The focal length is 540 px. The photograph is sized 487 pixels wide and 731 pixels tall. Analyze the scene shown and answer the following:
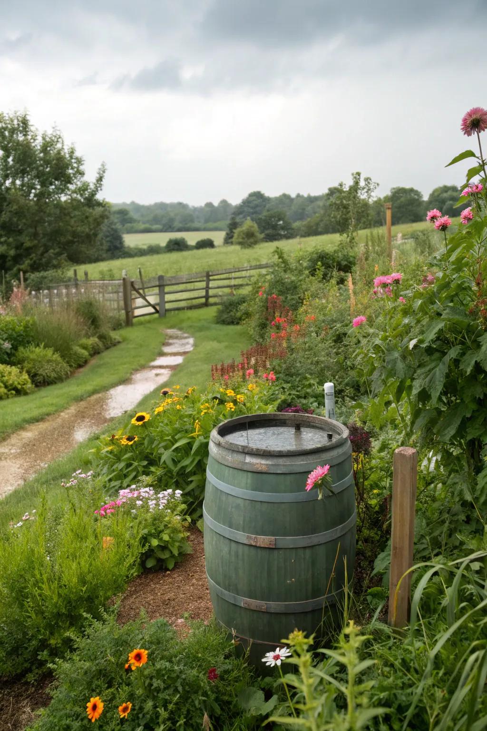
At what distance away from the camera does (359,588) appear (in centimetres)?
285

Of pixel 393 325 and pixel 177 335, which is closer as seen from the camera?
pixel 393 325

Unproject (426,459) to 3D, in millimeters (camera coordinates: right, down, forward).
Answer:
(1226, 630, 3592)

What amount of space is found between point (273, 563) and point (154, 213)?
74742 millimetres

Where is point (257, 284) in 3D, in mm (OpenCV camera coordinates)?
(344, -1976, 13125)

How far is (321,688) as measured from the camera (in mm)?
1726

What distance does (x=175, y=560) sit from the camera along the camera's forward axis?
141 inches

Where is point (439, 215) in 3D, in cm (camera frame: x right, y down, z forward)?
(104, -79, 283)

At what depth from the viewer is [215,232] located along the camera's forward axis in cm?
6316

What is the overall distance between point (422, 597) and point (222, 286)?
16.9m

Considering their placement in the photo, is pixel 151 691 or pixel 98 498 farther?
pixel 98 498

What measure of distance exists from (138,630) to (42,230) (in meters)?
25.4

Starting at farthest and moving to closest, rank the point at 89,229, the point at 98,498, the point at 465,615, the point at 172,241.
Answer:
the point at 172,241 > the point at 89,229 > the point at 98,498 > the point at 465,615

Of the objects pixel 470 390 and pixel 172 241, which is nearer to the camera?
pixel 470 390

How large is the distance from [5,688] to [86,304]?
1067 cm

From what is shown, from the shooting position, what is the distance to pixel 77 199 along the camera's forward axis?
84.1ft

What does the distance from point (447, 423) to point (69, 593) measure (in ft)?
6.17

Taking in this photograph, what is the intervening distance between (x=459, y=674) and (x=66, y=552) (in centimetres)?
178

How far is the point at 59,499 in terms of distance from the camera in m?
4.02

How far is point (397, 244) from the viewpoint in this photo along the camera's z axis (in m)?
13.1

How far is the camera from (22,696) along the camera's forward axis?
8.26 feet

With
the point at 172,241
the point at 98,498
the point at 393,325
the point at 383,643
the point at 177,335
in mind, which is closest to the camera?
the point at 383,643

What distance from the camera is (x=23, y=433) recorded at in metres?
6.95
